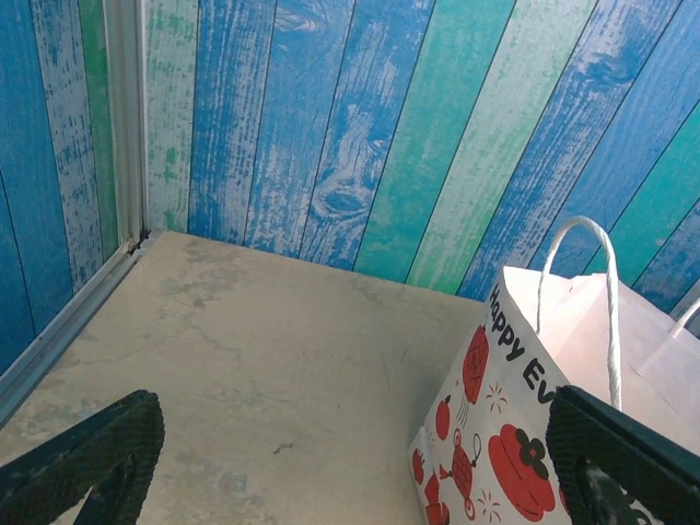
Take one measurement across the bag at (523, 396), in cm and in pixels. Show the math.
Actual size ~ 25.1 cm
Edges: (410, 459), (638, 334)
Size in pixels = sqrt((638 - 410)**2 + (459 - 334)**2) = 260 px
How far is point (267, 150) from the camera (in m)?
0.63
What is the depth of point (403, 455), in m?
0.47
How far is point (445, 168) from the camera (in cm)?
63.8
